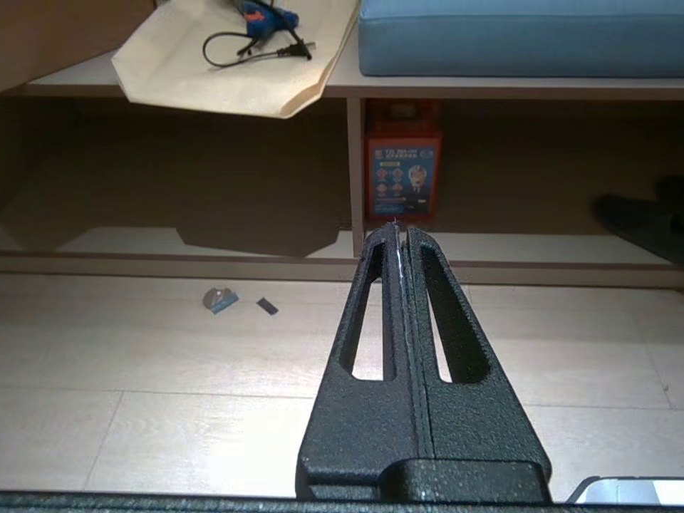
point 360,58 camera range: 635 mm.
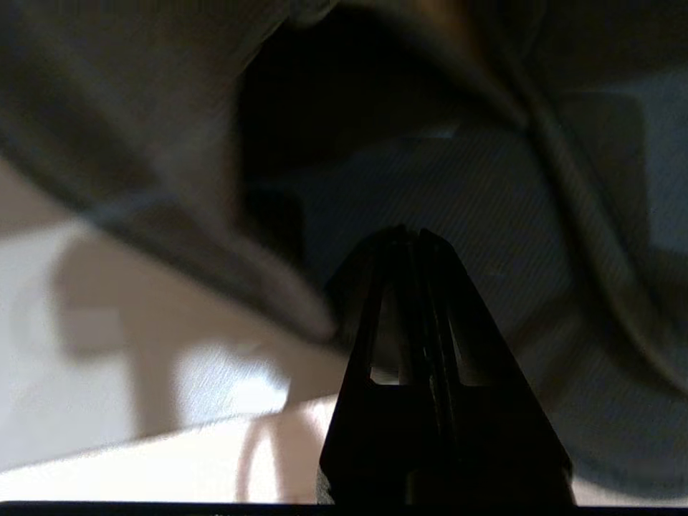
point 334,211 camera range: 155 mm.
